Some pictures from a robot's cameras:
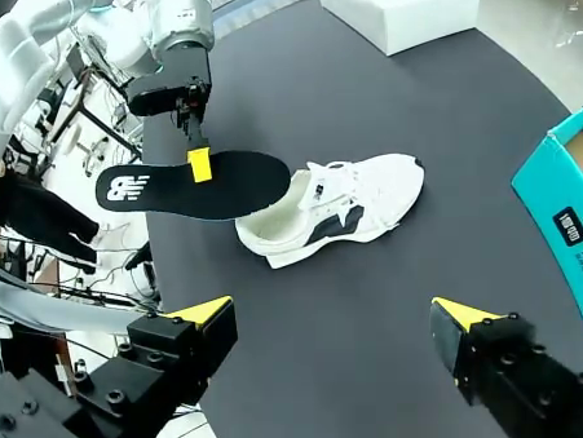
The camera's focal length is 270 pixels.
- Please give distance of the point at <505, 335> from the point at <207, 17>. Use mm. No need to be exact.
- 442 mm
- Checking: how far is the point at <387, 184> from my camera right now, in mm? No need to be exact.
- 364 mm
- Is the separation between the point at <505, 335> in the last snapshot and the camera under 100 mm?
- Yes
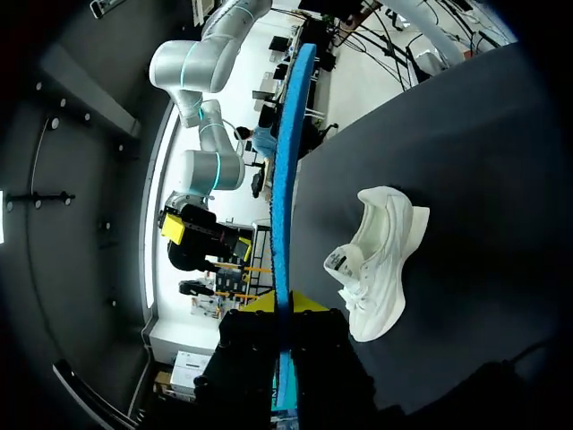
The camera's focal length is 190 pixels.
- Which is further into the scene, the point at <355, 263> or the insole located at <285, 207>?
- The point at <355, 263>
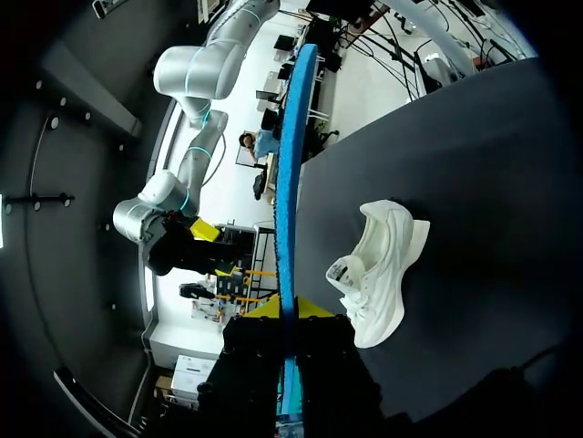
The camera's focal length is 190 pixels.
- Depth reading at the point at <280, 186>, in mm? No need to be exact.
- 72 mm
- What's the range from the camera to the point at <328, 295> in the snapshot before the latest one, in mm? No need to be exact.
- 518 mm
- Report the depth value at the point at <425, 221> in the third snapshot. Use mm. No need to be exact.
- 264 mm
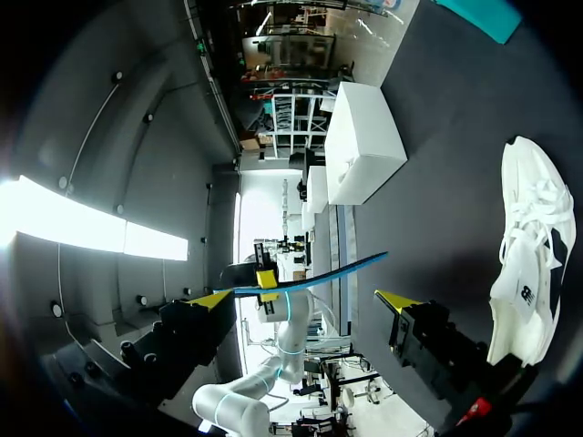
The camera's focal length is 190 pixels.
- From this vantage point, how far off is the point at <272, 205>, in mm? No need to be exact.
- 4891 mm
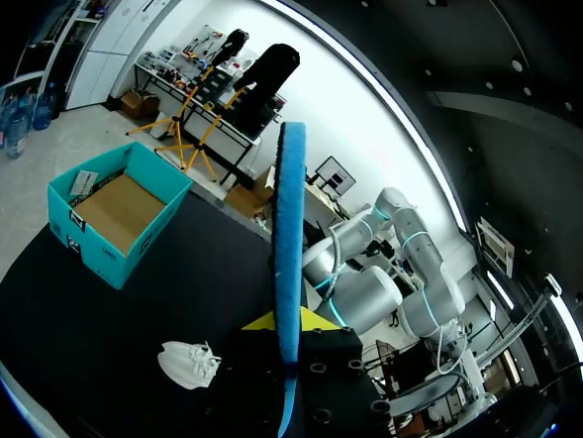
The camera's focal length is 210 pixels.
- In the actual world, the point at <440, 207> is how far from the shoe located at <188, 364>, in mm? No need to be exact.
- 4683 mm
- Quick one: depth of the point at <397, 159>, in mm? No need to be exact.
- 3136 mm
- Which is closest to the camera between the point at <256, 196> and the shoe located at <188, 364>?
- The shoe located at <188, 364>
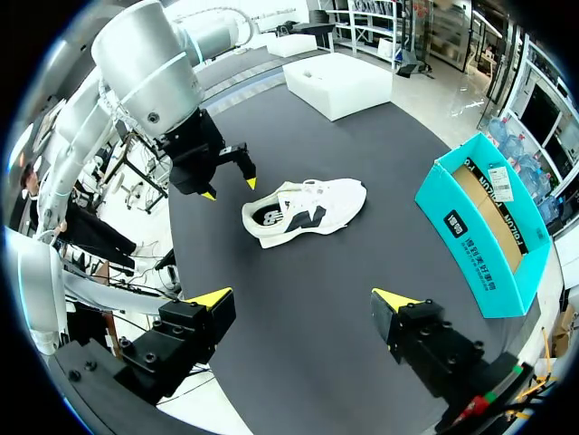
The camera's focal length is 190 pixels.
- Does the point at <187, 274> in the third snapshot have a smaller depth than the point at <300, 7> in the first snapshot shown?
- No
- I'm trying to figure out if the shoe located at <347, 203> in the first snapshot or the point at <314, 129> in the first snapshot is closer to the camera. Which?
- The shoe located at <347, 203> in the first snapshot
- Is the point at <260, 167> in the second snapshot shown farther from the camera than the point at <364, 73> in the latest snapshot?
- Yes
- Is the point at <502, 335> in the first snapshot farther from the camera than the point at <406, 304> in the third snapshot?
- No
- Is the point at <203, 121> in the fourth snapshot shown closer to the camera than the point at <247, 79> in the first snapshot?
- No
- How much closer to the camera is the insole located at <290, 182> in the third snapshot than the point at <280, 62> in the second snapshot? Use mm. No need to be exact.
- 2599 mm
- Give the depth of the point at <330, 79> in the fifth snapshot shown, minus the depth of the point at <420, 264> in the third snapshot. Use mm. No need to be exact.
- 2260 mm
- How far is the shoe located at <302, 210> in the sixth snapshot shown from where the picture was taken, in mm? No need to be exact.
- 386 mm
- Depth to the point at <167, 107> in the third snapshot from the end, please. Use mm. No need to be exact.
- 2374 mm
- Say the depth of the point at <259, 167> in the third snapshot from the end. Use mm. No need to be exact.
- 4954 mm
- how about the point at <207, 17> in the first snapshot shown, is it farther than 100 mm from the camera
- Yes
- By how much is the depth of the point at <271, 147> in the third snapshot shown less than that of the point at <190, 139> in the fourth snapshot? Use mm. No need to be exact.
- 1155 mm
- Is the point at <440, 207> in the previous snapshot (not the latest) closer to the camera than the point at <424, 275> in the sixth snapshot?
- No
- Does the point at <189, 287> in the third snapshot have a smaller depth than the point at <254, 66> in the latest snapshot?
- No
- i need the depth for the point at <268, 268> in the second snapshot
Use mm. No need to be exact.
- 3382 mm
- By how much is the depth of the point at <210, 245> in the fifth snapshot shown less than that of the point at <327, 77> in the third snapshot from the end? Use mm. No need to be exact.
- 1998 mm
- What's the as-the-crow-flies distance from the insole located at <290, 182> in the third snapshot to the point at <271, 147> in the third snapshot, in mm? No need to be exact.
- 2448 mm
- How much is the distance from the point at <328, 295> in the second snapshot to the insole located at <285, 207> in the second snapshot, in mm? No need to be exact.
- 520 mm
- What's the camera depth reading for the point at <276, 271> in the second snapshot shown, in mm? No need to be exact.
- 78 mm
